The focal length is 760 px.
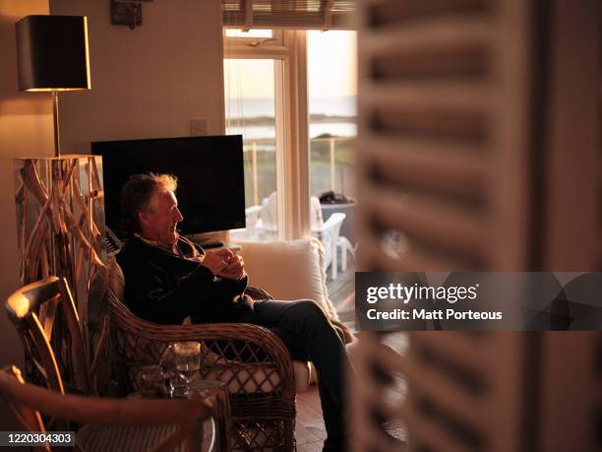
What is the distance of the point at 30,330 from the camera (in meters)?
2.00

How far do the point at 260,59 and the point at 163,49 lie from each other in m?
0.65

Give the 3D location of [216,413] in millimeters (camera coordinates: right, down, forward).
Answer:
(-271, 602, 2439)

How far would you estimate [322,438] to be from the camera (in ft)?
10.9

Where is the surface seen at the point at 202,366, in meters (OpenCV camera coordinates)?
(-0.37, 0.52, 2.80)

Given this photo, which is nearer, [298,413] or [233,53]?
[298,413]

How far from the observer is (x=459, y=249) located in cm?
45

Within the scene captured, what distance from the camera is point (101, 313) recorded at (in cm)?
282

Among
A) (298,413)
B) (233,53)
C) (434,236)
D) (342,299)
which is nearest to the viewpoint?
(434,236)

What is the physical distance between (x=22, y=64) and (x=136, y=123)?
120 cm

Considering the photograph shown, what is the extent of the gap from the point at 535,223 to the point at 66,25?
277cm

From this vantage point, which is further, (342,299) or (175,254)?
(342,299)

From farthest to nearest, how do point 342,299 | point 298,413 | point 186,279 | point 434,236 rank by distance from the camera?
point 342,299 → point 298,413 → point 186,279 → point 434,236

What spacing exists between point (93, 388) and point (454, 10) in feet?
7.86

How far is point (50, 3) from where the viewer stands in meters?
3.77

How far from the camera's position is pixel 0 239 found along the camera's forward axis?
306cm

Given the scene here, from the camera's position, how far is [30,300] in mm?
2084

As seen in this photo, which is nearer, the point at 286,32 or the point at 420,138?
the point at 420,138

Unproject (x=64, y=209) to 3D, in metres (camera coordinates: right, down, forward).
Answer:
(-0.85, -0.06, 2.72)

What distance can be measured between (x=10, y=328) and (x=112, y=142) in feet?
3.66

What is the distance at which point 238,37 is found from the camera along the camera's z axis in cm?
445

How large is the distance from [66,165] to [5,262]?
25.1 inches

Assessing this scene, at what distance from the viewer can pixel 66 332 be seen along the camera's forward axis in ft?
9.08
